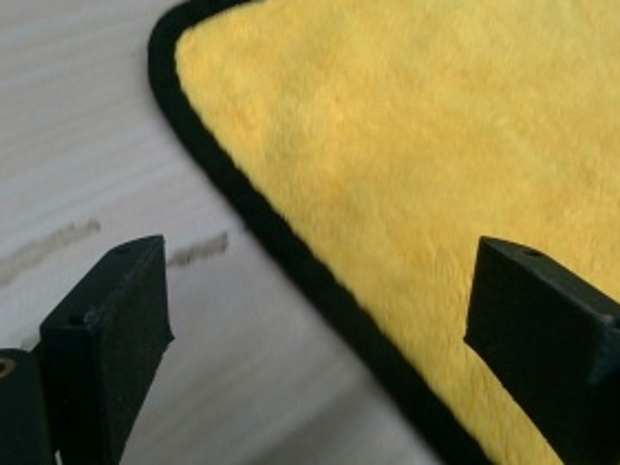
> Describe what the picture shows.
A fuzzy yellow cloth with a dark edge lies on a pale, wood-grained surface between two black gripper fingers.
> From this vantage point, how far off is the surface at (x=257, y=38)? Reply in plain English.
Maybe 181 millimeters.
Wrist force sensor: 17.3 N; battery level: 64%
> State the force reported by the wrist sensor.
The wrist force sensor reads 17.3 N.
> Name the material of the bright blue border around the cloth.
The border is black, not blue.
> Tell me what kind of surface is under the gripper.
A pale, wood-grained surface.
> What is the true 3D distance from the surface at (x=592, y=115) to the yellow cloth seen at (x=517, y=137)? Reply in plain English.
Close to 35 millimeters.
